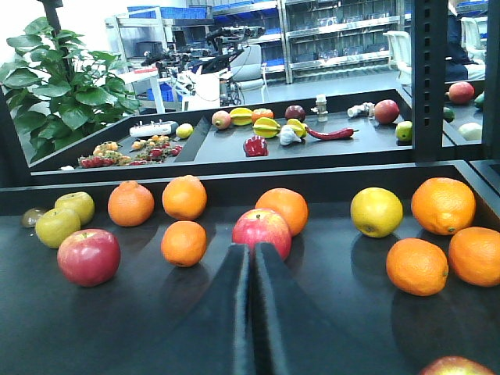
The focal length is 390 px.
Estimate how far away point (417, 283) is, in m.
0.50
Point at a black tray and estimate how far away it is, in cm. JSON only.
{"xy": [117, 327], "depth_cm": 55.4}
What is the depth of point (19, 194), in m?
1.00
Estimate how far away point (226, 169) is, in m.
0.97
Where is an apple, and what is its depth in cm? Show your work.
Position in the image: (89, 254)
Edges: (88, 229), (88, 286)
Apparent size = 286 - 229 = 57 px
Real size ≈ 9.3 cm
Depth = focal length · real size / apparent size = 390 · 9.3 / 57 = 63.6 cm
